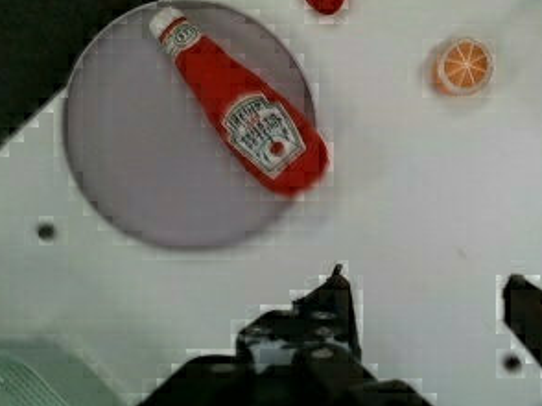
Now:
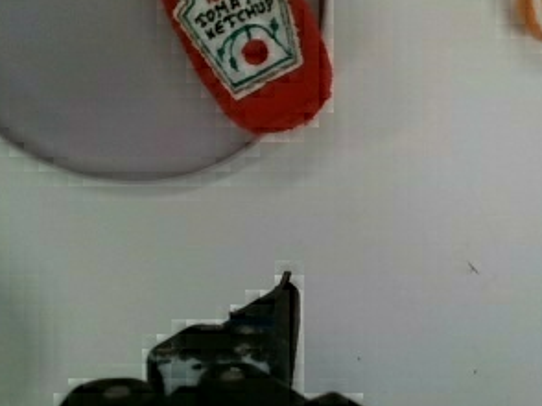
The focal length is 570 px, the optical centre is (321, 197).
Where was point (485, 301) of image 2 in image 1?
[407, 203]
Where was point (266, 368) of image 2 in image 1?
on the gripper
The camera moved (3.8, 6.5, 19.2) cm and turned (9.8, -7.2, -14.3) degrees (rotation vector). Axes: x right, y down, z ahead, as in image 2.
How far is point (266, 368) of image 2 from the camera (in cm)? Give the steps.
Same point in image 1: it moves with the camera, so can't triangulate
Depth ≈ 10.9 cm
